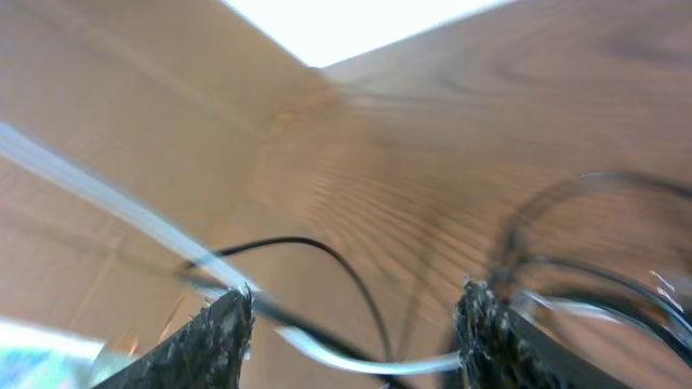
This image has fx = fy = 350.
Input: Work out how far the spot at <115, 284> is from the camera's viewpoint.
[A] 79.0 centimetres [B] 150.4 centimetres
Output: [A] 79.0 centimetres
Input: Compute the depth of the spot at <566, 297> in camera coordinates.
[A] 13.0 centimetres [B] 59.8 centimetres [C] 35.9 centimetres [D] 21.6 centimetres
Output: [D] 21.6 centimetres
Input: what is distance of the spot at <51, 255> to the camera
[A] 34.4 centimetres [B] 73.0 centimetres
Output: [B] 73.0 centimetres
